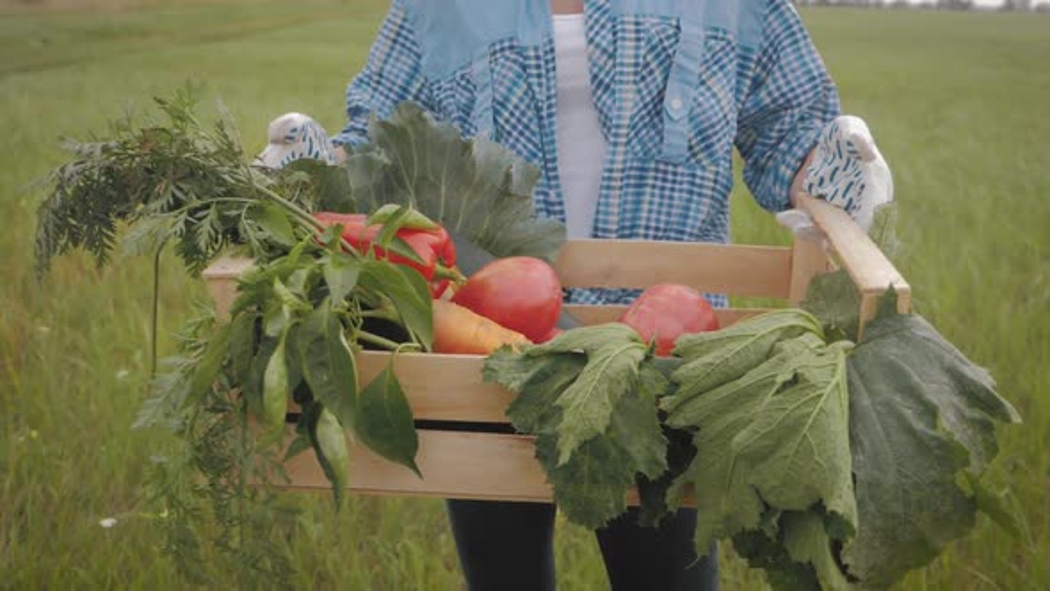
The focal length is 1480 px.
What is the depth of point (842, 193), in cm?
128.4
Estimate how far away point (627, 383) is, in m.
0.989
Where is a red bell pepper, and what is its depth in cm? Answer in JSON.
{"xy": [415, 239], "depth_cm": 112.4}
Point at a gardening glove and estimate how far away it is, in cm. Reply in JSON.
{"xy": [844, 175], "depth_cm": 128.6}
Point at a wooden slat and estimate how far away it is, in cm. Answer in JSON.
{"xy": [445, 469], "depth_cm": 106.3}
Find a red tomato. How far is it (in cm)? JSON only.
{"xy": [515, 294], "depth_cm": 115.7}
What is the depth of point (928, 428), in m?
0.969
